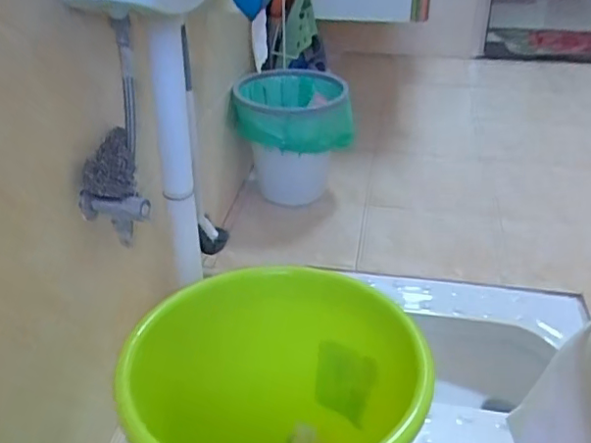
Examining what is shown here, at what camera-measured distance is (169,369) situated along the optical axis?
2.326 ft

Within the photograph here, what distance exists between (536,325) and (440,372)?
9.26 inches

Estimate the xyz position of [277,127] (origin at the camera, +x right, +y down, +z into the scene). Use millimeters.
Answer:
(-37, -195, 1225)

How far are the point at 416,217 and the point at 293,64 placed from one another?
0.492 metres

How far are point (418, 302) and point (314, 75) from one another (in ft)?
1.820

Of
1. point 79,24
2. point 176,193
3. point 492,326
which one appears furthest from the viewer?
point 492,326

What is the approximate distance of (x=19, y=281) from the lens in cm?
60.6

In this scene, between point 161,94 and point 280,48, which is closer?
point 161,94

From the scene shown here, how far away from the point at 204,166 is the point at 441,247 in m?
0.615

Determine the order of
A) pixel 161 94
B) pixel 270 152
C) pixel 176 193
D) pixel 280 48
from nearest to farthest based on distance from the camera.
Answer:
pixel 161 94 → pixel 176 193 → pixel 270 152 → pixel 280 48

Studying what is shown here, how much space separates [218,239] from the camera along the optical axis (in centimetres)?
113.6

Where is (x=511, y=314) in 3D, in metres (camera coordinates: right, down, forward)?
(0.428, 0.184, 1.169)

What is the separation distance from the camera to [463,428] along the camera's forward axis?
899 mm

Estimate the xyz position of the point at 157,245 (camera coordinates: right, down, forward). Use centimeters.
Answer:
(-22.4, 3.9, 95.4)

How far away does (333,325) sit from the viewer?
72.0 centimetres

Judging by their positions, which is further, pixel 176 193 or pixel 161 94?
pixel 176 193

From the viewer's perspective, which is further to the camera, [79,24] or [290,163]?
[290,163]

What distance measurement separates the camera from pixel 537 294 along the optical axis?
1.187 metres

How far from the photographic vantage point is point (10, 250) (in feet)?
1.925

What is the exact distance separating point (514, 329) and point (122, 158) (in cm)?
76.7

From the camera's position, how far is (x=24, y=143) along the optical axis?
600 millimetres

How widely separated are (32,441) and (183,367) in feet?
0.602

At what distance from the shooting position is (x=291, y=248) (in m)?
1.530
